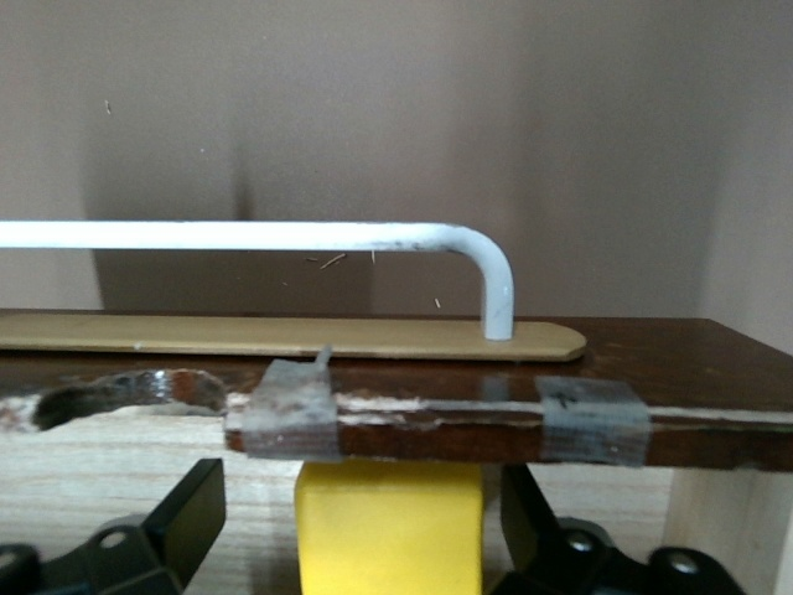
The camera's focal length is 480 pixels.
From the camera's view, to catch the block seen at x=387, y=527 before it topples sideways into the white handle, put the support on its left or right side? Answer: left
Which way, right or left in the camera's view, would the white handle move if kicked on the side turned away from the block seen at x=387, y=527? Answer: right
